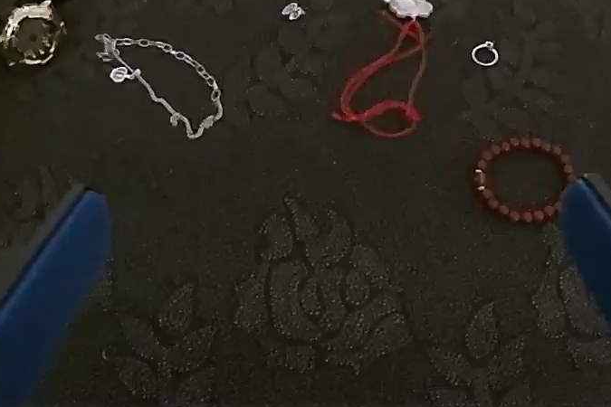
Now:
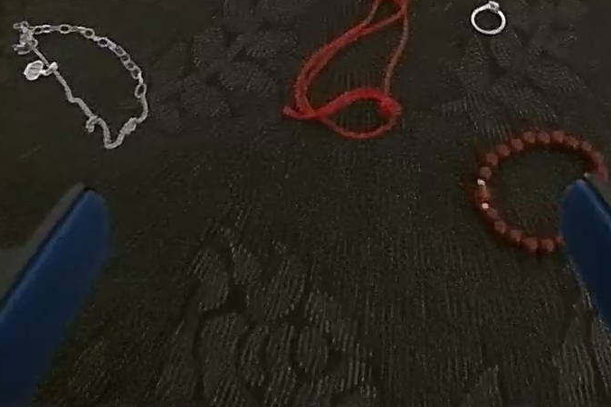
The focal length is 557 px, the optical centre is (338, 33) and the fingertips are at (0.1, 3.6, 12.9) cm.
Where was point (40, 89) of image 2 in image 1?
[126, 89]
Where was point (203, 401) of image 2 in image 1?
[272, 326]
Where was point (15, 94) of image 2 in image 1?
[101, 92]
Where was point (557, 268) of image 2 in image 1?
[535, 234]
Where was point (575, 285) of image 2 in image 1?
[548, 247]
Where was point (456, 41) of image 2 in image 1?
[462, 69]
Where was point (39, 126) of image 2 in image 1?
[126, 119]
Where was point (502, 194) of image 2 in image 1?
[495, 181]
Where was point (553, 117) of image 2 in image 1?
[533, 128]
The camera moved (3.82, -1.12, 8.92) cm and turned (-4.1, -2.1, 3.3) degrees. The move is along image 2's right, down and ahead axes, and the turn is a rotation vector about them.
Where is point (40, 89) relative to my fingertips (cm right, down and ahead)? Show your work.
Match in image 1: (126, 89)
Lens distortion: too large to triangulate
Estimated depth ≈ 28.8 cm
Right of the camera ≈ -17.2 cm
Down from the camera ≈ 3.2 cm
From the fingertips = (right, down, depth) - fingertips = (-17.2, 3.2, 28.8) - (0.1, 3.6, 12.9) = (-17.3, -0.4, 15.9) cm
Is that point where the fingertips would close? no
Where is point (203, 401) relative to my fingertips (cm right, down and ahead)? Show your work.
Match in image 1: (272, 326)
Lens distortion: too large to triangulate
Estimated depth ≈ 18.5 cm
Right of the camera ≈ -5.5 cm
Down from the camera ≈ 15.0 cm
From the fingertips = (right, down, depth) - fingertips = (-5.5, 15.0, 18.5) - (0.1, 3.6, 12.9) = (-5.6, 11.4, 5.6) cm
Is that point where the fingertips would close? no
